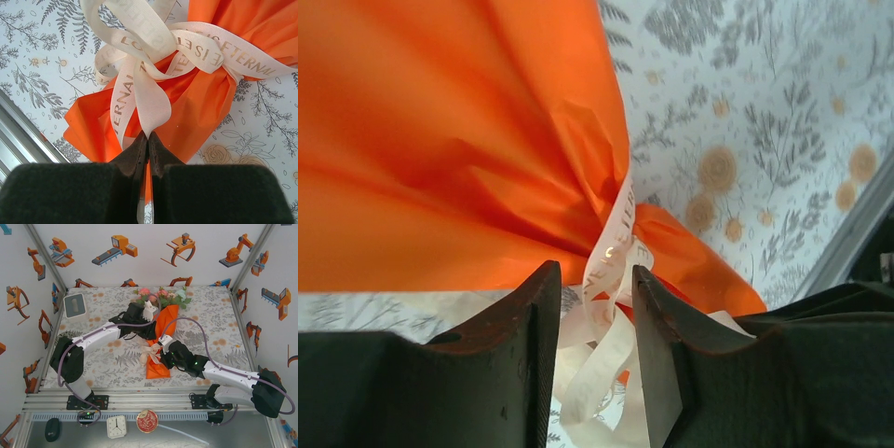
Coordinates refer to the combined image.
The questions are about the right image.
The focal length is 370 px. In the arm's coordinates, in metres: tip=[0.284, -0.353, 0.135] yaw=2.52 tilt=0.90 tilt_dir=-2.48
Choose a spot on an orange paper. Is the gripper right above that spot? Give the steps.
Orange paper: at (439, 140)
Spot straight below the gripper: (556, 254)
Offset right in the image ≈ -0.064 m
Offset up in the image ≈ 0.064 m
Image right, in the arm's axes = (cos(yaw), sin(yaw)) = (cos(2.52), sin(2.52)) = (-0.813, 0.582)
Image up, in the arm's axes = (-sin(yaw), cos(yaw)) = (-0.582, -0.813)
Move = offset right × image right + offset up × image up = -0.064 × (-0.813, 0.582) + 0.064 × (-0.582, -0.813) = (0.015, -0.089) m
Goal = tip + move = (0.284, -0.353) + (0.015, -0.089) = (0.299, -0.442) m
Length of the move = √(0.015² + (-0.089)²) = 0.090 m
Lined up (within 0.02 m)? 0.090 ≥ 0.02, so no
